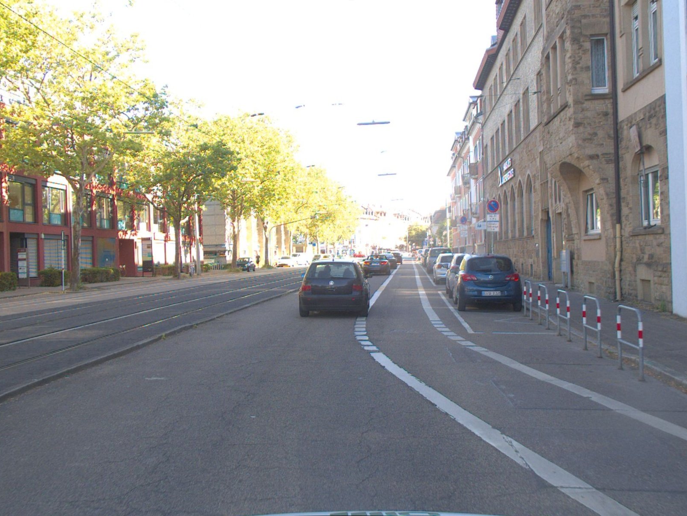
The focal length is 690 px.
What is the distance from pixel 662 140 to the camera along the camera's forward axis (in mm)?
15748

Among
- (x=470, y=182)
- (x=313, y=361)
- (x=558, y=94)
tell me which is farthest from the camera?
(x=470, y=182)

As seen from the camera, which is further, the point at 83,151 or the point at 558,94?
the point at 83,151

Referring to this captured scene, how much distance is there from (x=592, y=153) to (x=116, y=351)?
13.9 m

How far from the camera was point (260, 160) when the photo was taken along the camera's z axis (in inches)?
2643

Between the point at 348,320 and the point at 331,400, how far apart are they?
27.8 ft

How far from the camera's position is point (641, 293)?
17.4 metres

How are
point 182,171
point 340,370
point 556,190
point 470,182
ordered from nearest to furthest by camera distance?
point 340,370 < point 556,190 < point 182,171 < point 470,182

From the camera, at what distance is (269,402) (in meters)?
7.16

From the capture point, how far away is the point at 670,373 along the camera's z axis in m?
8.64

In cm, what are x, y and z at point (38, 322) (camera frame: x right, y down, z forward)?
(-715, 143, 1631)

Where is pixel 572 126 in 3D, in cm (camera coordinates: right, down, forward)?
(642, -351, 1941)

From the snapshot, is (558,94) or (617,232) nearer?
(617,232)

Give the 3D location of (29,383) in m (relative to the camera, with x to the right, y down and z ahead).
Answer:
(-3.59, 1.36, 7.95)

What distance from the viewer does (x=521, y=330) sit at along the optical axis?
13736mm

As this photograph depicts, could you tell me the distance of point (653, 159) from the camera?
16941 millimetres

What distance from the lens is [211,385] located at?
8.08m

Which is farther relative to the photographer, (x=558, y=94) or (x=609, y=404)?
(x=558, y=94)

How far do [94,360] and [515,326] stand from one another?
842 centimetres

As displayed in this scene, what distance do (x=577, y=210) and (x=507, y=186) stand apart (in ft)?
59.7

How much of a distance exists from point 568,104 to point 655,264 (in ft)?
18.1

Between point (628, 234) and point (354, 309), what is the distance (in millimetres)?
7803

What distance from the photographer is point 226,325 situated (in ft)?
48.5
